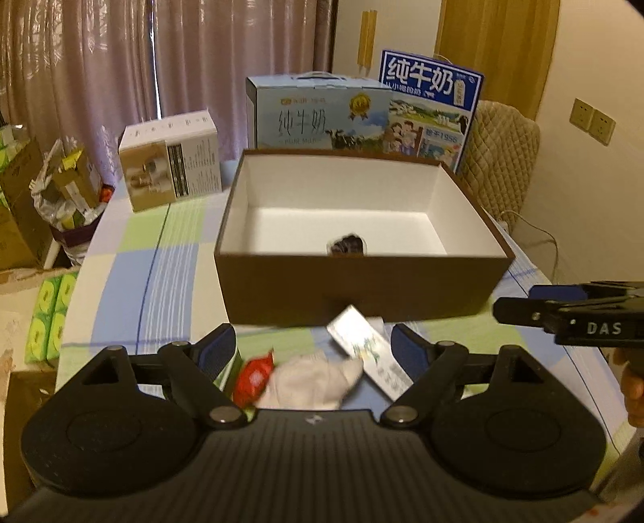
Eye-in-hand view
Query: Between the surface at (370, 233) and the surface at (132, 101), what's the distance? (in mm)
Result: 1336
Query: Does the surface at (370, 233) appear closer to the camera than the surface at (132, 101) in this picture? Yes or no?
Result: Yes
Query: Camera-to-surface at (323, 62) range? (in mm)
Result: 1209
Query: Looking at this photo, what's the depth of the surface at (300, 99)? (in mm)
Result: 480
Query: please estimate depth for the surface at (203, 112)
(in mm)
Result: 533
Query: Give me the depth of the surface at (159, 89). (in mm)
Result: 1091
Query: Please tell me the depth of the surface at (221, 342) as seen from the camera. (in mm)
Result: 120
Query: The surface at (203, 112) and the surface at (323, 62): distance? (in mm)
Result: 953
